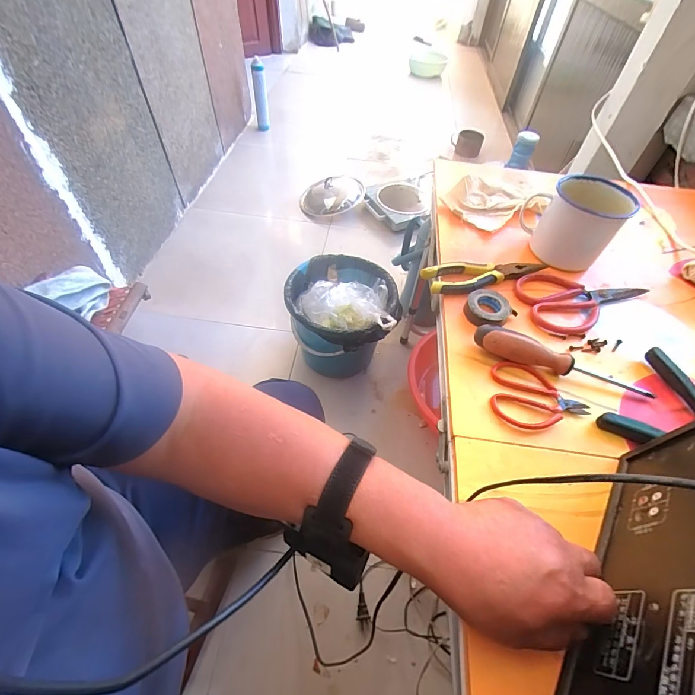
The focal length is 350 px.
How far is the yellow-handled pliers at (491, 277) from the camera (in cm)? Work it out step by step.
Opposite edges: (421, 278), (545, 265)
True span across the view ≈ 17.4 cm
Span in the image = √((545 - 421)² + (278 - 265)²) = 125 px
Depth = focal length × true span / span in the image = 350 × 17.4 / 125 = 48.7 cm
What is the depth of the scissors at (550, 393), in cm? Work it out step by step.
Opposite edges: (499, 361), (576, 415)
True span across the view ≈ 10.2 cm
Span in the image = √((576 - 499)² + (415 - 361)²) = 94 px
Depth = focal length × true span / span in the image = 350 × 10.2 / 94 = 38.0 cm
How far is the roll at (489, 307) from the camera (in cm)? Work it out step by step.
Opposite edges: (463, 313), (515, 313)
True span across the view ≈ 6.7 cm
Span in the image = 515 - 463 = 52 px
Depth = focal length × true span / span in the image = 350 × 6.7 / 52 = 45.1 cm
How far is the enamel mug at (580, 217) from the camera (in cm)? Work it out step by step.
Opposite edges: (611, 180), (540, 261)
True span across the view ≈ 15.6 cm
Span in the image = √((611 - 540)² + (261 - 180)²) = 108 px
Depth = focal length × true span / span in the image = 350 × 15.6 / 108 = 50.6 cm
